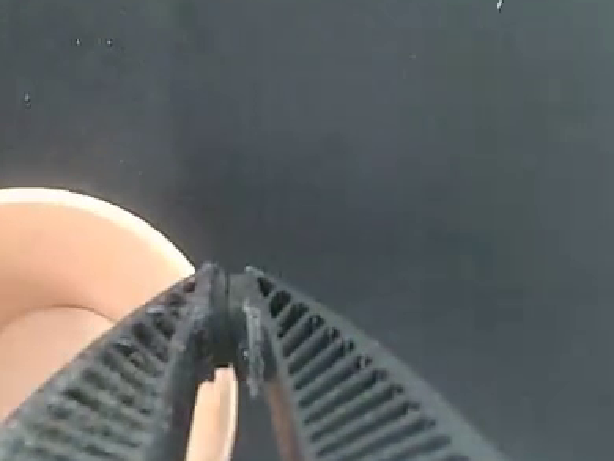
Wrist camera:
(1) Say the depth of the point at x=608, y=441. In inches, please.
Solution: 11.0 inches or so.
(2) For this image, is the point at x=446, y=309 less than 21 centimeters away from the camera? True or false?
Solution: False.
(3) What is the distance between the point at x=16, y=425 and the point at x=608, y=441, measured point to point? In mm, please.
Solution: Approximately 246 millimeters.
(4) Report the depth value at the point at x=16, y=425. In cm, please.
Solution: Looks like 9.2 centimeters.
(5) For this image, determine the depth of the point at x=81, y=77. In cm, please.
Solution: Its depth is about 25.0 centimeters.
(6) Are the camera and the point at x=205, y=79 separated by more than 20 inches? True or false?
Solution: False.
